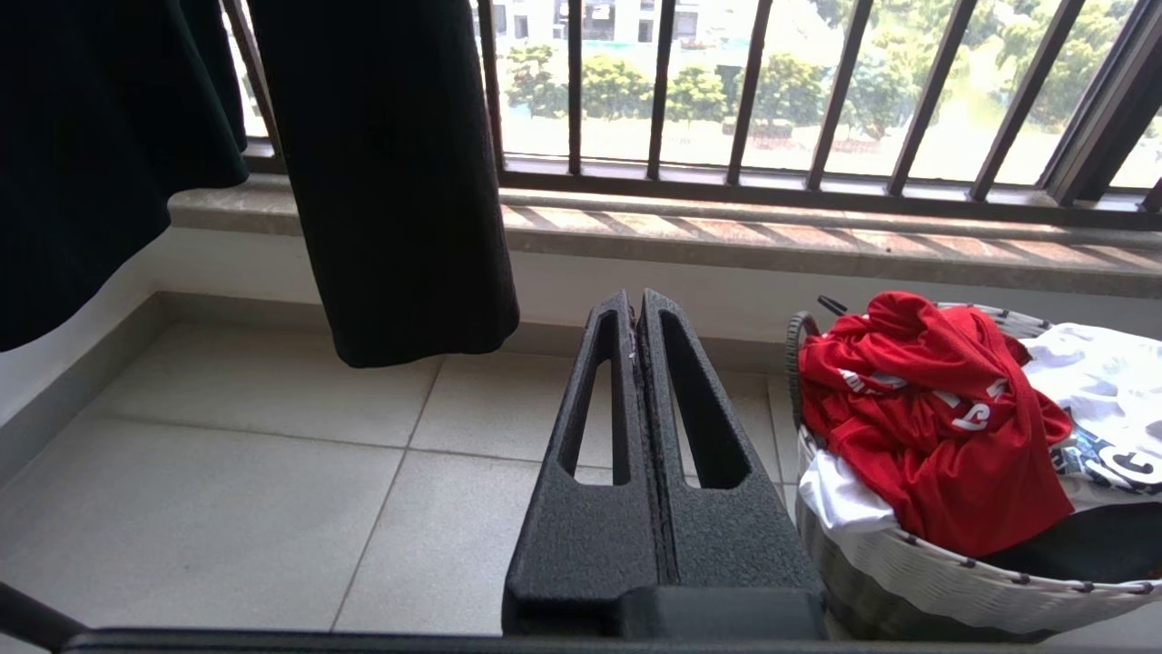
If the laundry basket near (913,591) were pushed to the right in the image, would it end up nearer the photo's centre?
Options: yes | no
=> no
If the photo were mistakenly rotated 180 degrees and then flipped left-to-right, which side of centre would the white cloth near (1095,366) be on, left or right?
Options: left | right
=> right
